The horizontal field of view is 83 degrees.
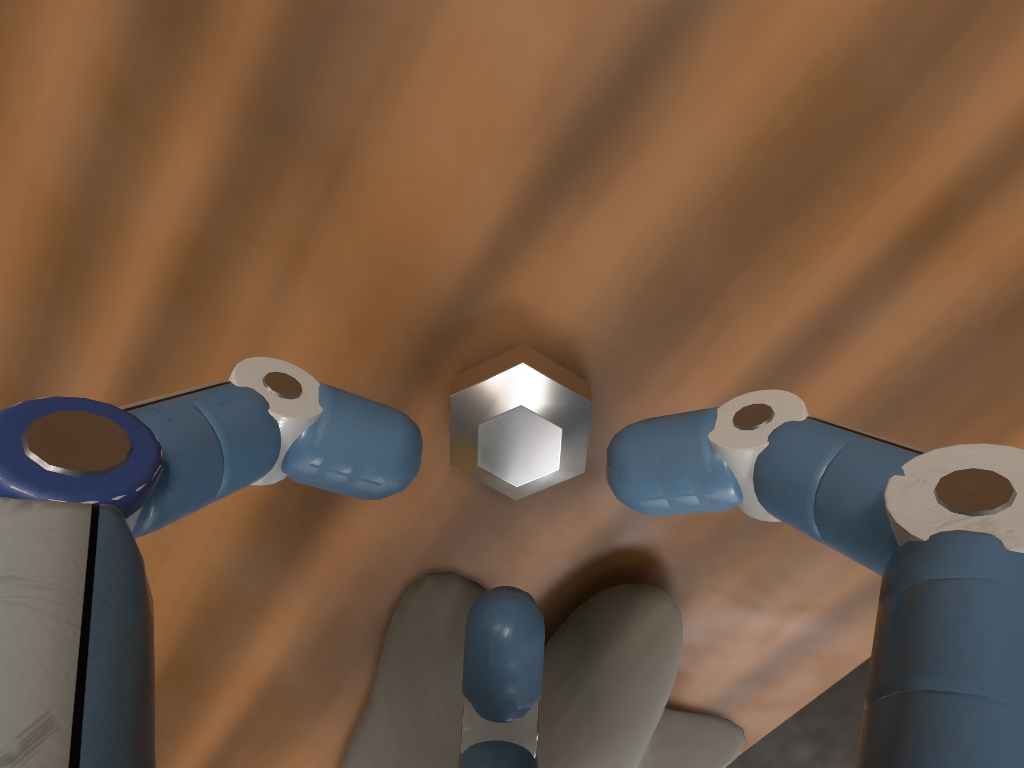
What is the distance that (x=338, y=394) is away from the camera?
0.105 m

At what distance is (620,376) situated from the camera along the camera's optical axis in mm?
156

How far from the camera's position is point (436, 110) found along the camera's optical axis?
0.130 meters

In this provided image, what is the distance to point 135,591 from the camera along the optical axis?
0.060m

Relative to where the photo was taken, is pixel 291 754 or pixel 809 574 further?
pixel 291 754

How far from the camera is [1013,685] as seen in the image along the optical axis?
0.049 meters

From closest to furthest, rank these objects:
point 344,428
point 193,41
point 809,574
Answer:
point 344,428 → point 193,41 → point 809,574

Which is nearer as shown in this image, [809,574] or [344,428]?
[344,428]

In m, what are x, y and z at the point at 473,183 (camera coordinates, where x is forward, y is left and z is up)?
(0.136, 0.009, 0.047)

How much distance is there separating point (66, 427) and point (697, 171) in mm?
127

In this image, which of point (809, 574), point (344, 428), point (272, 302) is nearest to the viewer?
point (344, 428)

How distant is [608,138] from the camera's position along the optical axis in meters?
0.131

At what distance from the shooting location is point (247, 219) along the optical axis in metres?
0.141

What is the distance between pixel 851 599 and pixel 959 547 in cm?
15.2

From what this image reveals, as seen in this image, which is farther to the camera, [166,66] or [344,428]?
[166,66]

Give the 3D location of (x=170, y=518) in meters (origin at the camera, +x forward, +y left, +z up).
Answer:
(0.078, 0.046, -0.018)

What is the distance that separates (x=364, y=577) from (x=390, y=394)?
0.069 meters

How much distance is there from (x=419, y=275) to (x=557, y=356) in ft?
0.135

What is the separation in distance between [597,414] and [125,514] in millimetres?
116

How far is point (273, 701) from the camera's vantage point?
8.61 inches

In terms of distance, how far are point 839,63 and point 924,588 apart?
113 millimetres

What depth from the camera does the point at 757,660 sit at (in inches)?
7.93

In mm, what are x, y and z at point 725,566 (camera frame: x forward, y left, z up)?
(184, -67, -57)
